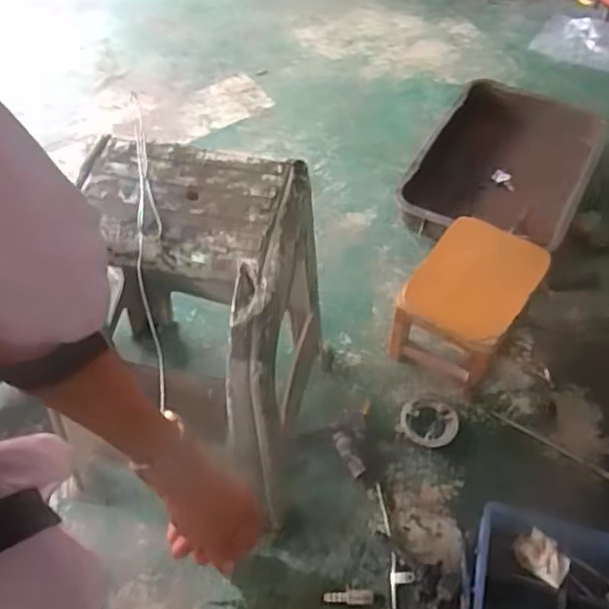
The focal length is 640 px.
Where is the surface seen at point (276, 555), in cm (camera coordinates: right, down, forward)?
(-5.5, 48.8, 123.6)

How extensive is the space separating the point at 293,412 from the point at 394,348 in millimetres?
280

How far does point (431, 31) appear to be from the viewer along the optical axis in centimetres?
218.6

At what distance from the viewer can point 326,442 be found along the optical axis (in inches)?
52.53

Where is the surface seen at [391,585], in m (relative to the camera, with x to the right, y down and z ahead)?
(0.163, 0.526, 1.190)

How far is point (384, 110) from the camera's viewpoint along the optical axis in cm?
188.9

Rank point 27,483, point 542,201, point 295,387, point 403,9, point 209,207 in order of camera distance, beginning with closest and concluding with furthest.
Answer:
point 27,483 < point 209,207 < point 295,387 < point 542,201 < point 403,9

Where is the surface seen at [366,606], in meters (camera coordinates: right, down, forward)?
(0.115, 0.559, 1.176)

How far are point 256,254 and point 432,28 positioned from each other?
1650 millimetres

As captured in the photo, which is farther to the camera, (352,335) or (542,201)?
(542,201)

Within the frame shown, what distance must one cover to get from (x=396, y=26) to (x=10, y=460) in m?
2.112

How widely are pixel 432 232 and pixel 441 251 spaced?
9.88 inches

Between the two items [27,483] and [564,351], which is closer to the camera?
[27,483]

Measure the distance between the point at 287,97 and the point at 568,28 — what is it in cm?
102.3

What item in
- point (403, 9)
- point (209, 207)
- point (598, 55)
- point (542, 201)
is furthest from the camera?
point (403, 9)

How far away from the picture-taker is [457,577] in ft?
3.863

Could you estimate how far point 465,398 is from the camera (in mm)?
1415

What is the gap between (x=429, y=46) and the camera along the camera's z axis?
7.109 ft

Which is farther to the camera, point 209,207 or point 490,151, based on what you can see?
point 490,151

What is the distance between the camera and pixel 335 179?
5.874ft

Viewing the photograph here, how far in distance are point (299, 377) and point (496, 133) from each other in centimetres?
98.1

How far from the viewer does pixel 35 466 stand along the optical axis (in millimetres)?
477

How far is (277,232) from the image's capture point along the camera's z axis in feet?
3.027
